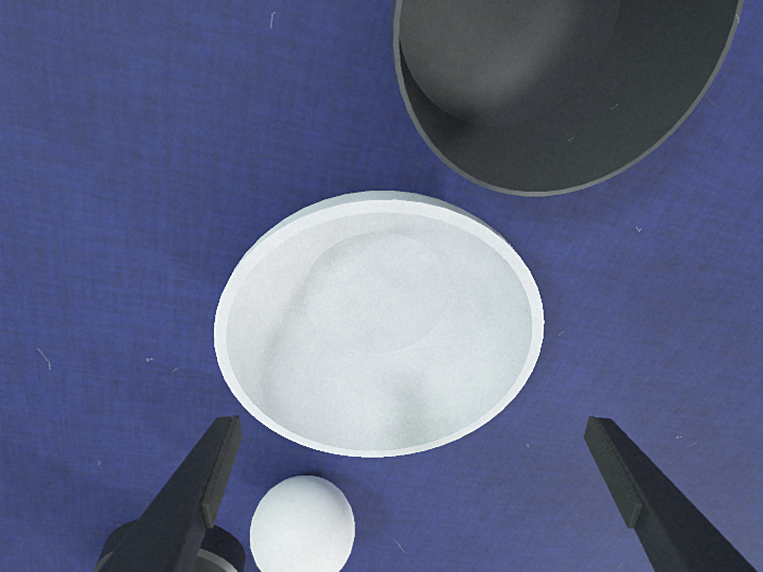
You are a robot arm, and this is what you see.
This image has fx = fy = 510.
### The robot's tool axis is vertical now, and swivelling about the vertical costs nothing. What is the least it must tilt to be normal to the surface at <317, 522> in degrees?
66 degrees

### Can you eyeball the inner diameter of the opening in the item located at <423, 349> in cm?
11.5 centimetres

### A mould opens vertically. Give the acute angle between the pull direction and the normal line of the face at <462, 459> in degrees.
0 degrees

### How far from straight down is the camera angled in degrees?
33 degrees

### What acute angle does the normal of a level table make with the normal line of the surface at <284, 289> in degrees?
37 degrees

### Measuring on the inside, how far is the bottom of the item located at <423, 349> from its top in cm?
3.6 centimetres

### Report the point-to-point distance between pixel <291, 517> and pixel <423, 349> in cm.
11.1 centimetres

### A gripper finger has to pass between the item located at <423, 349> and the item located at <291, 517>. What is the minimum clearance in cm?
5.6 centimetres

